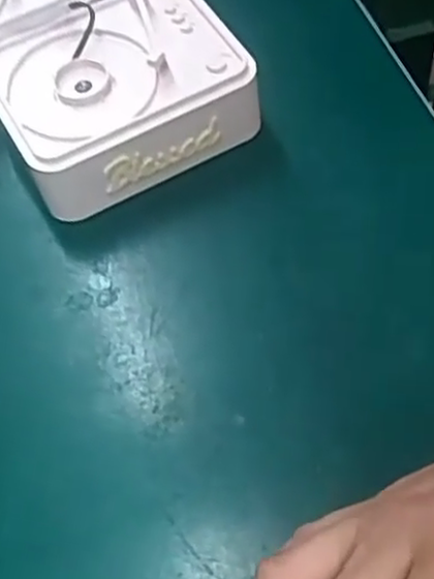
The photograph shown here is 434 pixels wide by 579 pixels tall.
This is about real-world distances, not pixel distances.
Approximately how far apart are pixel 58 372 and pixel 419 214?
8.14 inches

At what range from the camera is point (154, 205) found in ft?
1.302

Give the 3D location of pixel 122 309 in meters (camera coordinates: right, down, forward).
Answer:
(-0.046, 0.011, 0.366)

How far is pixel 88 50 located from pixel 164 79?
0.153ft

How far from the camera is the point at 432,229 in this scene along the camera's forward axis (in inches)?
15.41

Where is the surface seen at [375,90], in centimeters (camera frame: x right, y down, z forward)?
(9.5, -11.7, 44.3)

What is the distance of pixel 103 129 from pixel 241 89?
2.83 inches

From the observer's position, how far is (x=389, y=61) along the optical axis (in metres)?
0.444

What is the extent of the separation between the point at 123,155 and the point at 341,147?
0.435ft

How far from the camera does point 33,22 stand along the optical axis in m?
0.414

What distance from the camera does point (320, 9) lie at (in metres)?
0.480

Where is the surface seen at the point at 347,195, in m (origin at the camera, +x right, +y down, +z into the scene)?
(0.073, -0.052, 0.412)

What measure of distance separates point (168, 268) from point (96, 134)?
0.236ft

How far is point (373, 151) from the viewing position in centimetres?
42.7

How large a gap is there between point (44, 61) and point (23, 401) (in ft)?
0.581

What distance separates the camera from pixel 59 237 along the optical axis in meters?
0.399

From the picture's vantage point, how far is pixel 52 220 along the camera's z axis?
400 millimetres

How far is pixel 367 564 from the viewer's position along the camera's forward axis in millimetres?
208
